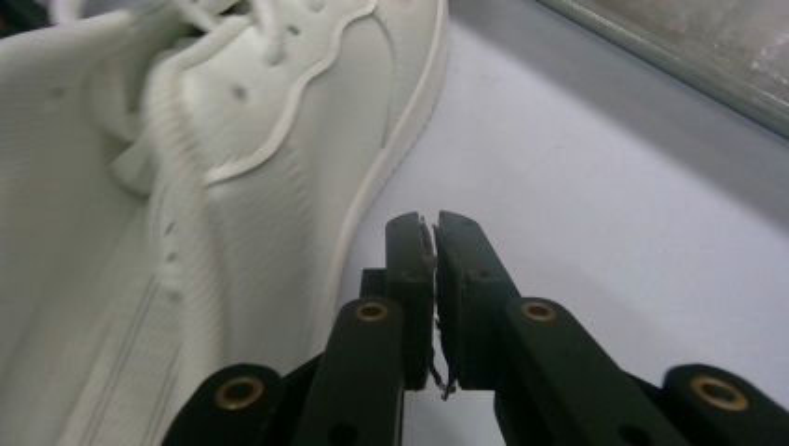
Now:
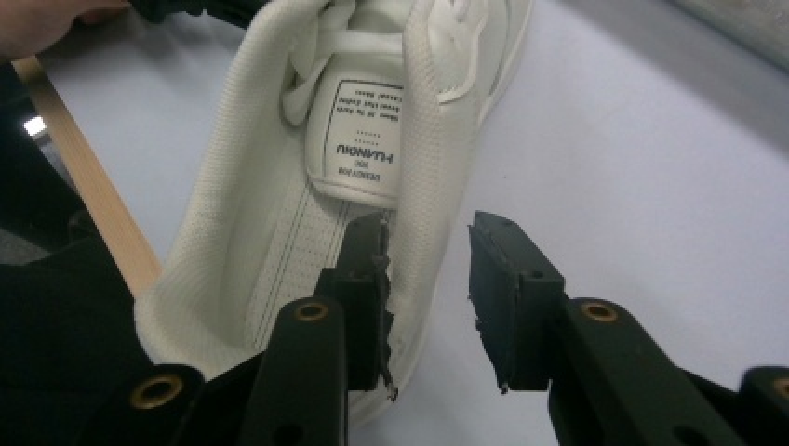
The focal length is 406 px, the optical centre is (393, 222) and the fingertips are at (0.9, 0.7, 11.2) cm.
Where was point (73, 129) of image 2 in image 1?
out of view
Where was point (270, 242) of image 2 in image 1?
[98, 351]
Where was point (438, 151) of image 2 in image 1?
[222, 251]
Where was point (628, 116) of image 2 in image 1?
[560, 163]
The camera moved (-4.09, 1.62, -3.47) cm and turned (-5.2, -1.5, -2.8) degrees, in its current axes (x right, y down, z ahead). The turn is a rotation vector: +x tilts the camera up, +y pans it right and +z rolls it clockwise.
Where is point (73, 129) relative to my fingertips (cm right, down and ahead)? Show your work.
Match in image 1: out of view, so can't triangulate
Depth ≈ 23.9 cm
Right of the camera ≈ -19.1 cm
Down from the camera ≈ -5.6 cm
From the fingertips = (right, down, depth) − fingertips = (-19.1, -5.6, 23.9) − (0.9, 0.7, 11.2) = (-20.0, -6.3, 12.7) cm
Is that point where the fingertips would close? no
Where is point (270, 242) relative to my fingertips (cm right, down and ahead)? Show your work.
Match in image 1: (98, 351)
Lens distortion: small
Corrected for the turn = (98, 351) rotated by (5.2, 1.5, 2.8) degrees = (115, 296)
Shift in x = 115 − 270 = -155 px
Pixels from centre = 115 − 393 = -278 px
Depth = (focal length × move right − pixels from centre × move ahead) ÷ shift = (406 × (-4.09) − (-278) × (-3.47)) ÷ (-155) = (-1660.54 − 964.66) ÷ (-155) = -2625.2 ÷ (-155) = 16.9 cm
Right of the camera = (x − centre x) × depth ÷ focal length = (270 − 393) × 16.9 ÷ 406 = -5.1 cm
Down from the camera = (y − centre y) × depth ÷ focal length = (242 − 222) × 16.9 ÷ 406 = 0.8 cm
From the fingertips = (right, down, depth) − fingertips = (-5.1, 0.8, 16.9) − (0.9, 0.7, 11.2) = (-6.0, 0.1, 5.7) cm
Is that point where the fingertips would close? no
